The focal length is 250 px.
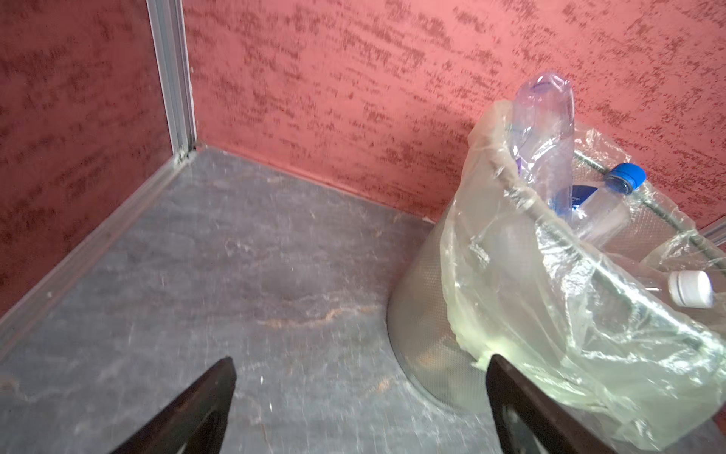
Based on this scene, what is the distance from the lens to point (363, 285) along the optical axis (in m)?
0.436

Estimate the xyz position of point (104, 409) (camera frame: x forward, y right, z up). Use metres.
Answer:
(0.244, -0.245, -0.165)

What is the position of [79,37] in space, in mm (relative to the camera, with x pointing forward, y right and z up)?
(293, -324, 203)

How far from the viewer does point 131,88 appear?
384 mm

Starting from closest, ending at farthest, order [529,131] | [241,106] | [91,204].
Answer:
[529,131]
[91,204]
[241,106]

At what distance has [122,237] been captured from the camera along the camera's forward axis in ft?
1.154

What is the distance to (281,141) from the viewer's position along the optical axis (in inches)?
21.21

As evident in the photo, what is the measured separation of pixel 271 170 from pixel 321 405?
1.360ft

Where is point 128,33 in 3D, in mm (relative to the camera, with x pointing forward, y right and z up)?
(355, -322, 250)

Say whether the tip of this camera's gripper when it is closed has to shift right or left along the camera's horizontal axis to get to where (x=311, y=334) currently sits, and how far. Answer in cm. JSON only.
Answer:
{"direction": "left", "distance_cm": 6.7}

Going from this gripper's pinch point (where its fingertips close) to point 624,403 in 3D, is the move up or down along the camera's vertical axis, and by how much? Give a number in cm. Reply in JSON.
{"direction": "down", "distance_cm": 5.8}

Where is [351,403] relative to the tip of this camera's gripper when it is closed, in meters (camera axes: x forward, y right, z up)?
(0.224, -0.010, -0.156)

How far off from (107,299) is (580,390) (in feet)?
1.527

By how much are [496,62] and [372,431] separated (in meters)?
0.529

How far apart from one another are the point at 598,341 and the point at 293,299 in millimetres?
332

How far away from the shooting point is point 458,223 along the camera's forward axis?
215 millimetres

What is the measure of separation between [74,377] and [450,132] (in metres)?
0.602

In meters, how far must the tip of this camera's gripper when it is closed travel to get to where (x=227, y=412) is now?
0.048

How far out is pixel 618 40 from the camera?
38.0 centimetres

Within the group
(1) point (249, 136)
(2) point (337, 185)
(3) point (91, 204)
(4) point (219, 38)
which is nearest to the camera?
(3) point (91, 204)

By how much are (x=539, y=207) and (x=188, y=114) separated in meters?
0.590

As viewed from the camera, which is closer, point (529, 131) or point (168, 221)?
point (529, 131)

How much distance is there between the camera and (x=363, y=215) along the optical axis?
21.64 inches

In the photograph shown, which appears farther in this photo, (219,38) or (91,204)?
(219,38)

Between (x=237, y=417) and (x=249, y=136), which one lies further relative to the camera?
(x=249, y=136)

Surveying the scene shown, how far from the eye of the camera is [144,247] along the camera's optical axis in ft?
1.158

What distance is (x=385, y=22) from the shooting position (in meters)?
0.389
